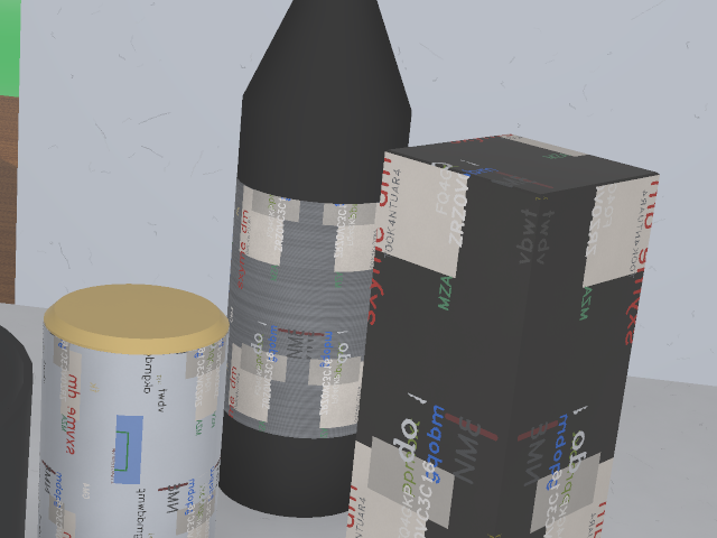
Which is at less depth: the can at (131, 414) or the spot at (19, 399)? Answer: Pretty sure it's the spot at (19, 399).
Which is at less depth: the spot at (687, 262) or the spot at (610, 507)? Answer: Pretty sure it's the spot at (610, 507).
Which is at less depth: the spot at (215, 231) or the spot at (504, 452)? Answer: Pretty sure it's the spot at (504, 452).
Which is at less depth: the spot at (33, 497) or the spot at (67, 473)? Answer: Pretty sure it's the spot at (67, 473).
